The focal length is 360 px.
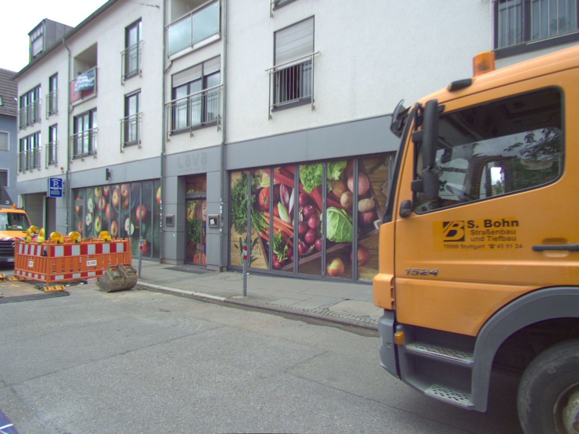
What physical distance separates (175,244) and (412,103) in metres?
10.9

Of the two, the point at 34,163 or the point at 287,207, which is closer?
the point at 287,207

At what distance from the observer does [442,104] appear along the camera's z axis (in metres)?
2.28

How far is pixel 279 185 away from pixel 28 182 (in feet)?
64.8

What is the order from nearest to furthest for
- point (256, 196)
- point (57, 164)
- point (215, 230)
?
point (256, 196) → point (215, 230) → point (57, 164)

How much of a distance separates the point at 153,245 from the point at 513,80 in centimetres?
1299

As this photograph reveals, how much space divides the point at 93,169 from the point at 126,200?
3.12 m

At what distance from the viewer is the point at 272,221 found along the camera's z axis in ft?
33.0

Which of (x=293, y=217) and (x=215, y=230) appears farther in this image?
(x=215, y=230)

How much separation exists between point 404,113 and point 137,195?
43.8 feet

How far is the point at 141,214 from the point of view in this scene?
551 inches

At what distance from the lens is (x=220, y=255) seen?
10.9 m

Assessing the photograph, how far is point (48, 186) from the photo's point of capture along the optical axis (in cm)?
1950

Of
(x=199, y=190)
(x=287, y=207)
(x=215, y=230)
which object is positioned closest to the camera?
(x=287, y=207)

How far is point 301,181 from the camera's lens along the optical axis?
9.46 metres

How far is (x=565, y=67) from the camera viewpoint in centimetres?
222

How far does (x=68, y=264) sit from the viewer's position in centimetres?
1059

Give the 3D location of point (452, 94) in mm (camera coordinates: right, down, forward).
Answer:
(1128, -833, 2611)

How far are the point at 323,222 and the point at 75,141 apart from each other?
1520 cm

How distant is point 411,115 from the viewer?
290 cm

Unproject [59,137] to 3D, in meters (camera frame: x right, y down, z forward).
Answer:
(-12.45, -4.16, 18.67)

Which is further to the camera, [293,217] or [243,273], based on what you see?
[243,273]

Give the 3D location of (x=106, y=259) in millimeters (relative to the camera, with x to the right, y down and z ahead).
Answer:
(-5527, 1259, 10492)
